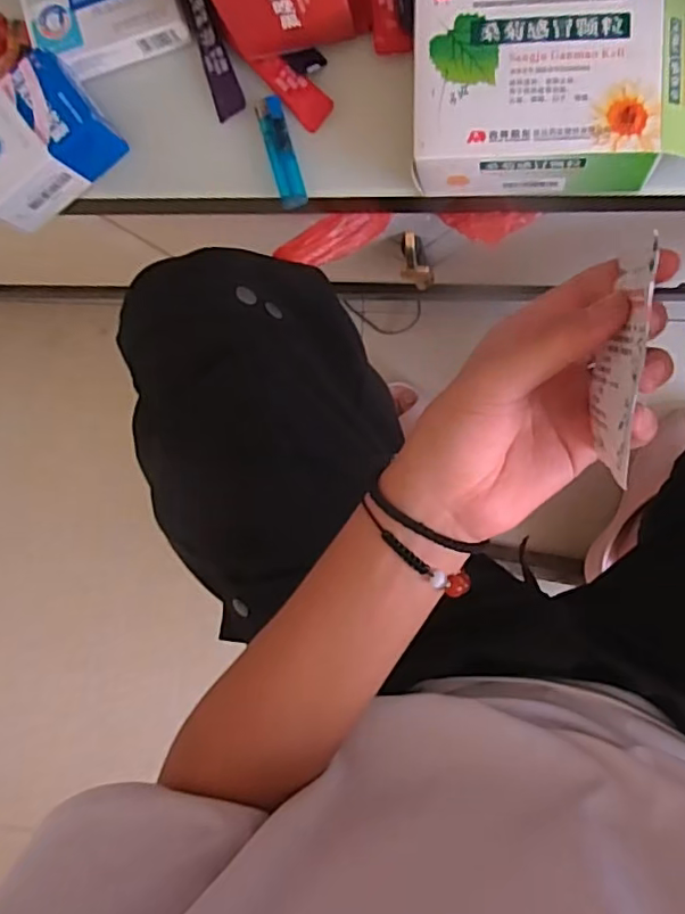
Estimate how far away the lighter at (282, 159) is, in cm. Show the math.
Opposite edges: (264, 98), (296, 208)
True span: about 8.4 cm
Apparent span = sqrt((296 - 264)^2 + (208 - 98)^2) = 115 px
Focal length: about 650 px
Distance = focal length * true span / apparent span = 650 * 8.4 / 115 = 47.5 cm
